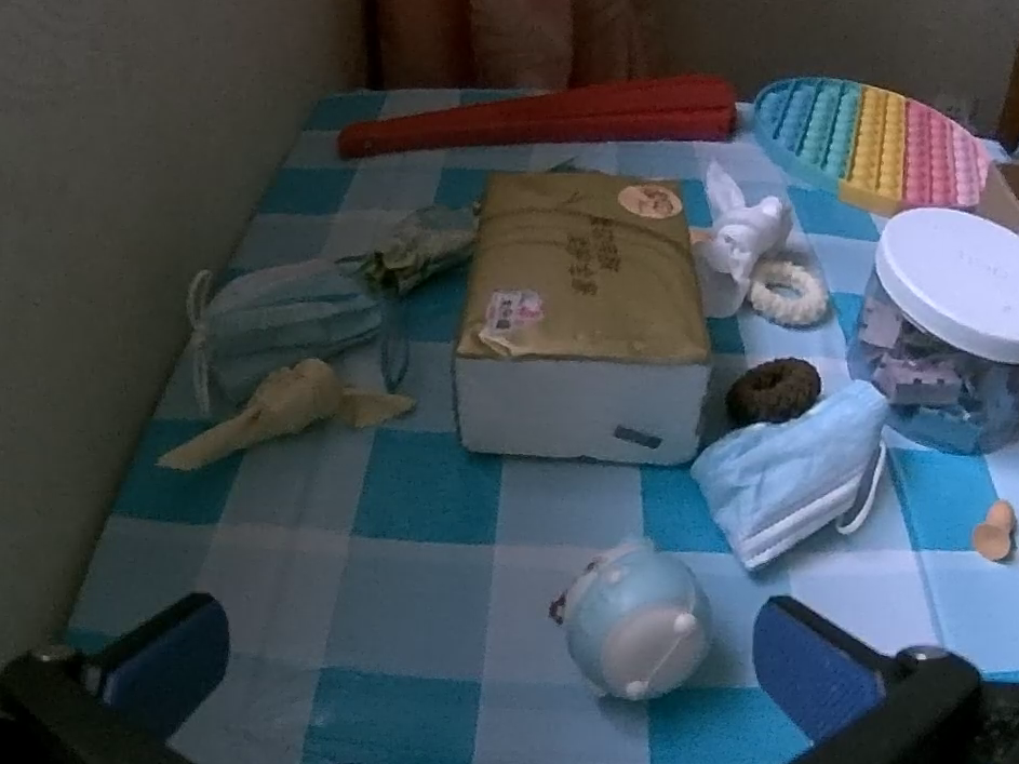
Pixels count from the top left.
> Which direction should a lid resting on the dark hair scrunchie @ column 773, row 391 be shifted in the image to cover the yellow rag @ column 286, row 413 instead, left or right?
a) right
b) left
b
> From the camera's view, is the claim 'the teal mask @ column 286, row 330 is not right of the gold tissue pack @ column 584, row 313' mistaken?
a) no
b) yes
a
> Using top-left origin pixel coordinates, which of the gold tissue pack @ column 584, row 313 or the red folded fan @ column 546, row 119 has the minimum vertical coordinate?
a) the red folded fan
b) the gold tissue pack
a
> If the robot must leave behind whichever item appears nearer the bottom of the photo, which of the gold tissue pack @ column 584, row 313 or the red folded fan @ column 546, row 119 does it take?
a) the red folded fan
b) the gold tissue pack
a
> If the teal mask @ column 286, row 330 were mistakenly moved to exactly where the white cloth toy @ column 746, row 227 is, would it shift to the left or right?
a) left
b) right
b
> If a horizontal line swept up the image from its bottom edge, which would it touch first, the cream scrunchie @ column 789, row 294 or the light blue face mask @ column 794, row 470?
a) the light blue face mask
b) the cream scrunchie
a
